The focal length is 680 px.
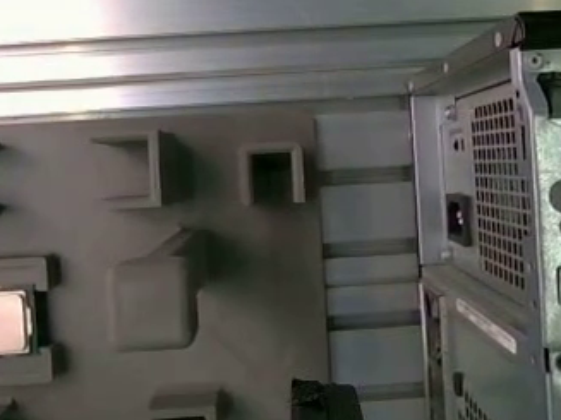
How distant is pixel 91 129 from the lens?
367mm

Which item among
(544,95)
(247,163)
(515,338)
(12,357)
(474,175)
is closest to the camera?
(544,95)

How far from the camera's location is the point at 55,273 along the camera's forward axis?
0.37m

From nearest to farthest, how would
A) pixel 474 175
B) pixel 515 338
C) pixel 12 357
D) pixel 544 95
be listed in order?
pixel 544 95
pixel 515 338
pixel 474 175
pixel 12 357

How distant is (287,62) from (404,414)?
204 mm

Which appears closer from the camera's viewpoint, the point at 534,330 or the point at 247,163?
the point at 534,330

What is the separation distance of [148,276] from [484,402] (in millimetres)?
140

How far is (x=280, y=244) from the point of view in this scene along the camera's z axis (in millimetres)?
373

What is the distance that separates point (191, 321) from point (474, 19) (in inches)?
9.54

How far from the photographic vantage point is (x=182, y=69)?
37.2 centimetres

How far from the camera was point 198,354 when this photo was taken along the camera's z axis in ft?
1.23

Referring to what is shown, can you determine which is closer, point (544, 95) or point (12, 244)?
point (544, 95)

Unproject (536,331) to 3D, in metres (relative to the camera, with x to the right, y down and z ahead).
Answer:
(0.078, 0.037, 0.211)

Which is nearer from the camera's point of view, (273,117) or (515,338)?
(515,338)

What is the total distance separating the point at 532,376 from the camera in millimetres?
218

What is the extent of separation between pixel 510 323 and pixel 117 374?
22.1 cm

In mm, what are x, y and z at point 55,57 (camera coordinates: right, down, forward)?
(-125, -85, 371)

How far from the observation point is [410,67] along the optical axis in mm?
373

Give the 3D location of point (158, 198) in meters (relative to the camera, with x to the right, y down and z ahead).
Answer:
(-0.059, -0.006, 0.329)

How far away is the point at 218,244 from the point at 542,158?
20.6cm

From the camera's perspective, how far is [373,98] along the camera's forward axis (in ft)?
1.23

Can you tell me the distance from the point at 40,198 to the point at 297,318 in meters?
0.15

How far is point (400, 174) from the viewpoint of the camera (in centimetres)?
37.7
